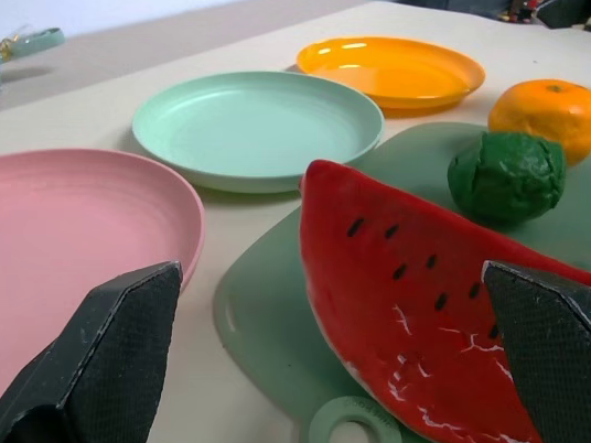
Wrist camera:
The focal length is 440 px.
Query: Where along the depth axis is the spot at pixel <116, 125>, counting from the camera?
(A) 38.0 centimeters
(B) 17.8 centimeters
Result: (A) 38.0 centimeters
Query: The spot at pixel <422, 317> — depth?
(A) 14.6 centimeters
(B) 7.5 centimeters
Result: (A) 14.6 centimeters
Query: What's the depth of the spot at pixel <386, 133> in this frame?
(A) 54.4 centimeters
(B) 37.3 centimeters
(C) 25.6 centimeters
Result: (B) 37.3 centimeters
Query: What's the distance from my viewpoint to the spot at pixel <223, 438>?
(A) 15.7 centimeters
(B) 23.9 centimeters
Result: (A) 15.7 centimeters
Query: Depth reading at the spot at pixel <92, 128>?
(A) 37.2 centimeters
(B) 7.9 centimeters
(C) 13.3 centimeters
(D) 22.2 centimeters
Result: (A) 37.2 centimeters
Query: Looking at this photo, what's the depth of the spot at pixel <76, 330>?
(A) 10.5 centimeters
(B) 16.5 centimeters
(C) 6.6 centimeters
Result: (C) 6.6 centimeters
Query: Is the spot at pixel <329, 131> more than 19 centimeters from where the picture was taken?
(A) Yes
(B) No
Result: (A) Yes
